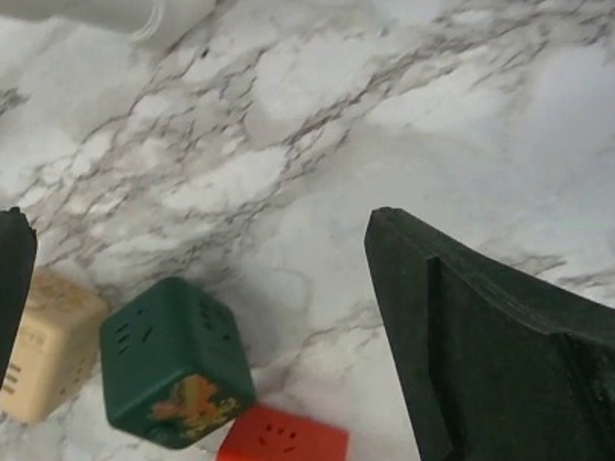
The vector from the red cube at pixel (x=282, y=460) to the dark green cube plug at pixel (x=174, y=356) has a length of 74 millimeters.
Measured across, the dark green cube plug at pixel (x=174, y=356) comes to 69 millimeters.
